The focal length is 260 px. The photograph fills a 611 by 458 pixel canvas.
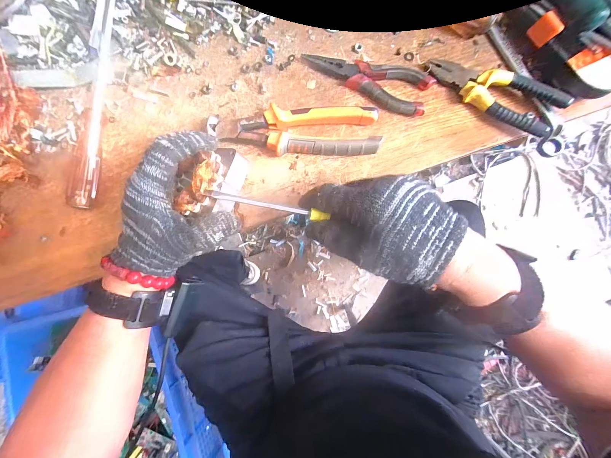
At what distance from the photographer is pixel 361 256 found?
20.6 cm

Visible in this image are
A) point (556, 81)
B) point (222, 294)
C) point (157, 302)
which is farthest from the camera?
point (222, 294)

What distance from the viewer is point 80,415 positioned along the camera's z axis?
21.7 centimetres

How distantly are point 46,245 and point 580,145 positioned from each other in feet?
5.361

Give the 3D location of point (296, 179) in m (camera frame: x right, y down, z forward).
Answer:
(-0.010, -0.059, 0.310)

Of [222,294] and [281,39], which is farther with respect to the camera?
[222,294]

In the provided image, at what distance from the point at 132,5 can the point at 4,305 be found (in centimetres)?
40.0

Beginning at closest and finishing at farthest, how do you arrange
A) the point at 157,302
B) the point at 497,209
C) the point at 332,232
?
the point at 332,232 < the point at 157,302 < the point at 497,209

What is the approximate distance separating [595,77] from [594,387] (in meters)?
0.314

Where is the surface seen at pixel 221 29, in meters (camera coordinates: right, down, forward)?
(-0.105, -0.250, 0.323)

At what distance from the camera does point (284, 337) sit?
43.8 cm

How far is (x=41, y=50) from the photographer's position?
0.320 m

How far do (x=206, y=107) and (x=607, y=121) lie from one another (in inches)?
60.96

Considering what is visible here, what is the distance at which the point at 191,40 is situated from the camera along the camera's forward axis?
323 mm

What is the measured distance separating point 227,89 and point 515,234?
3.824 ft

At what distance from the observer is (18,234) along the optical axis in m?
0.305

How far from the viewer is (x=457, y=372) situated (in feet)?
1.299

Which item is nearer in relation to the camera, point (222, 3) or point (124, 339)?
point (124, 339)

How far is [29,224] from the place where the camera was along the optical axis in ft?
1.011

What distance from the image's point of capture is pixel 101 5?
30.8cm

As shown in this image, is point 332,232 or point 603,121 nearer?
point 332,232

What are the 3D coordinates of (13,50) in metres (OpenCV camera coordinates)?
(-0.357, -0.219, 0.316)

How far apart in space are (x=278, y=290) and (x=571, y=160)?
1283 mm
